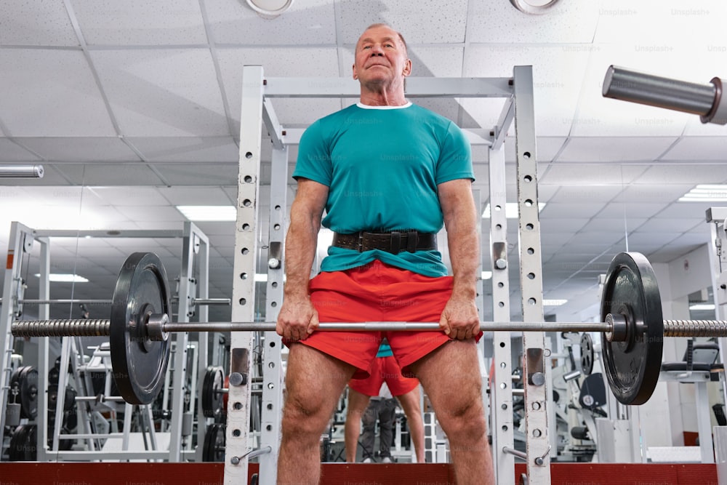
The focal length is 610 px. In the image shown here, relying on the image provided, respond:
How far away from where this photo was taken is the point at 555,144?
4469 millimetres

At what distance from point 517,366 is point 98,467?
29.3 ft

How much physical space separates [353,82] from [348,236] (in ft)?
2.54

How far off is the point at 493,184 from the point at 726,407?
6.36ft

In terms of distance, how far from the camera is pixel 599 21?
3.17 meters

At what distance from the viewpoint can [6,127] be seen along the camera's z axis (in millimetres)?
4258

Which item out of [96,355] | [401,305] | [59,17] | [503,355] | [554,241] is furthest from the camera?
[554,241]

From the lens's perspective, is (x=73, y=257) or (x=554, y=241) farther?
(x=554, y=241)

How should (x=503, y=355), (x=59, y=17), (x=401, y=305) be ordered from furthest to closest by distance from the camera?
(x=59, y=17) > (x=503, y=355) > (x=401, y=305)

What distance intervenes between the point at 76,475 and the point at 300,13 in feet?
7.74

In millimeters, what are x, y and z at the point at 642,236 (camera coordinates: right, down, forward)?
(2936, -61, 6453)

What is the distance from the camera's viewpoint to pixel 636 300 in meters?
1.52

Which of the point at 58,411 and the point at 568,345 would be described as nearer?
the point at 58,411

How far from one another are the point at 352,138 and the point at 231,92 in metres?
2.30

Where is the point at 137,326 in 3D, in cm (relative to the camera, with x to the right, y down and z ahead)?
(-59, 22, 159)

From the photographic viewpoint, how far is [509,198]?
619 cm

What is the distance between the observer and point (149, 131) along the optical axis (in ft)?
14.0

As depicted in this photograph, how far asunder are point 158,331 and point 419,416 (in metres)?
1.81

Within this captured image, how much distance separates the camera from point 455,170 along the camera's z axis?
1.75 m

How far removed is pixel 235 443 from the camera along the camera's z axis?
1.77 meters

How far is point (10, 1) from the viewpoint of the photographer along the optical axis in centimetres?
307

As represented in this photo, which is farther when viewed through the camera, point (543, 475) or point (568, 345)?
point (568, 345)

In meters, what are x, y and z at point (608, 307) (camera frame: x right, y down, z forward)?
(0.69, 0.18, 1.73)
